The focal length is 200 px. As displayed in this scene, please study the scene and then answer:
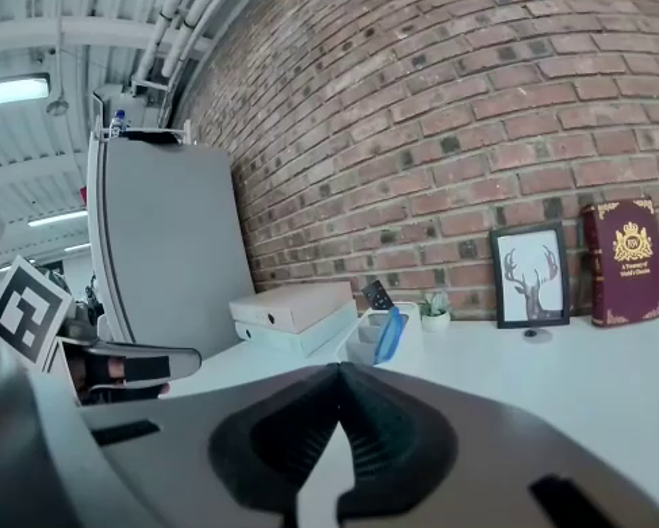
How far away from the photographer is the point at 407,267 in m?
0.498

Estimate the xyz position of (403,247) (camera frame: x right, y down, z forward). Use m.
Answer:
(0.188, -0.043, 0.494)

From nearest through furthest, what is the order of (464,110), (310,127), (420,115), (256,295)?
(464,110) < (420,115) < (310,127) < (256,295)

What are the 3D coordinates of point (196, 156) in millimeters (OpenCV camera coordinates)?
(-542, -434, 697)

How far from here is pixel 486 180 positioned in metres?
0.344

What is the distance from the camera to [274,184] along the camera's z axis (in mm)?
753

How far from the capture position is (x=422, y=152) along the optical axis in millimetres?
412

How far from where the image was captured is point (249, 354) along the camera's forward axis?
1.706ft

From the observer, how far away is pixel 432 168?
40.8cm

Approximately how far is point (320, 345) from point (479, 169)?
1.774ft

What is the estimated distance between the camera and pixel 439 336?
0.395m

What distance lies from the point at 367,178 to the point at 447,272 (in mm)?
317

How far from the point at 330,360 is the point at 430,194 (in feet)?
1.428

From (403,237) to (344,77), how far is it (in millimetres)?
507

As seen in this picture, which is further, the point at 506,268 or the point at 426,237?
the point at 426,237

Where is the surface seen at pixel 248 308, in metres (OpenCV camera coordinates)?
(-0.228, 0.123, 0.548)

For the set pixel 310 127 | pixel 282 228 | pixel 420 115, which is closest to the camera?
pixel 420 115

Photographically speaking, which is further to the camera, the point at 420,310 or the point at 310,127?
the point at 310,127

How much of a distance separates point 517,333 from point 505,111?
0.458 metres

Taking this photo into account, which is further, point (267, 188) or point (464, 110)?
point (267, 188)

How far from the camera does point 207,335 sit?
68.3 centimetres

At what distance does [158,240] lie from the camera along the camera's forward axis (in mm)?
586

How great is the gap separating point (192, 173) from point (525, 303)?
1095mm
